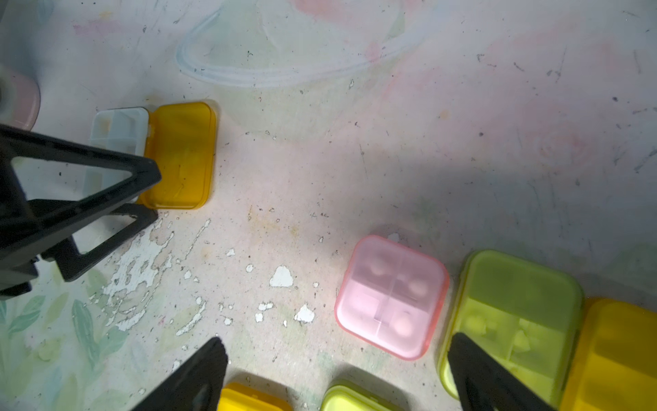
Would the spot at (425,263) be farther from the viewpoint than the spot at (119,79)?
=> nope
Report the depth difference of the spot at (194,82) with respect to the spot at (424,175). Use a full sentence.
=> The spot at (194,82) is farther from the camera than the spot at (424,175) by 54mm.
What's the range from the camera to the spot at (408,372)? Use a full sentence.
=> The spot at (408,372) is at a depth of 178mm.
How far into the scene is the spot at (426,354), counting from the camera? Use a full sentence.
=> The camera is separated from the spot at (426,354) by 178mm.
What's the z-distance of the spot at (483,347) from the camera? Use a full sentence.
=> In this image, the depth of the spot at (483,347) is roughly 153mm.
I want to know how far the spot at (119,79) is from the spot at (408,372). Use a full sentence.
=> The direct distance between the spot at (119,79) and the spot at (408,372) works out to 410mm.
